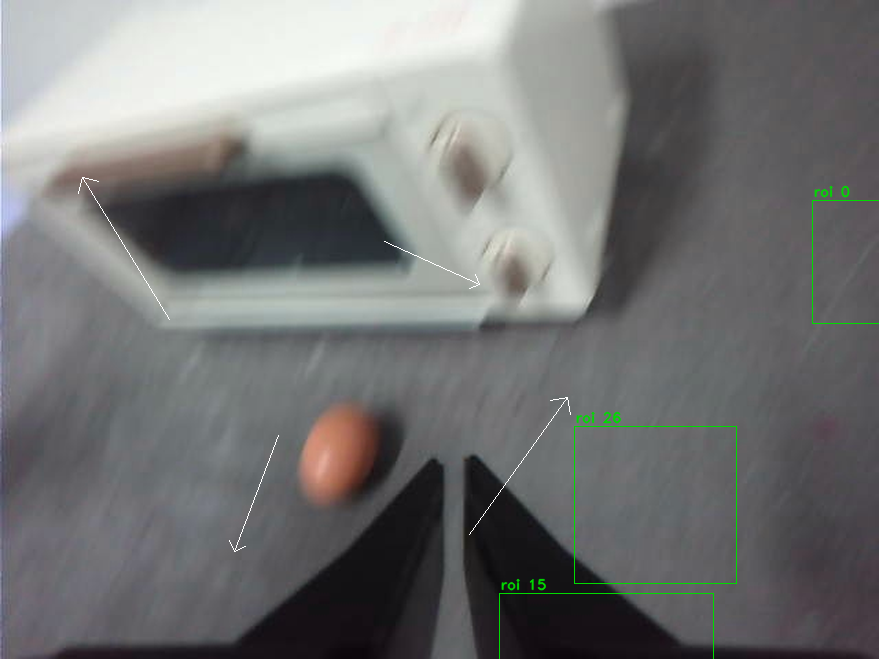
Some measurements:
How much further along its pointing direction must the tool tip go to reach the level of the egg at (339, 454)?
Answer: ~8 inches.
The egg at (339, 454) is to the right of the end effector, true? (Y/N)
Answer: N.
